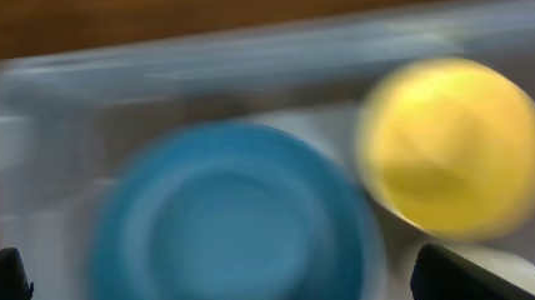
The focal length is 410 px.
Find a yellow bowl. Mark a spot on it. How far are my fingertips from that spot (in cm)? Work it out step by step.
Where the fingertips would meet: at (220, 268), depth ≈ 9.5 cm
Yellow bowl: at (453, 141), depth ≈ 32.0 cm
Ahead = object depth − fingertip depth = 32.0 − 9.5 = 22.5 cm
Right of the fingertips ≈ 18.2 cm
Down from the fingertips ≈ -2.0 cm
Total distance = √(ahead² + right² + down²) = √(22.5² + 18.2² + (-2.0)²) = 29.0 cm
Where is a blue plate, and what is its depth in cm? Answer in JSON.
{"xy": [239, 244], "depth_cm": 33.0}
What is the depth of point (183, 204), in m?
0.330
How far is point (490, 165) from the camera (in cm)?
29.7
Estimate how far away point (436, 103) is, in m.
0.319
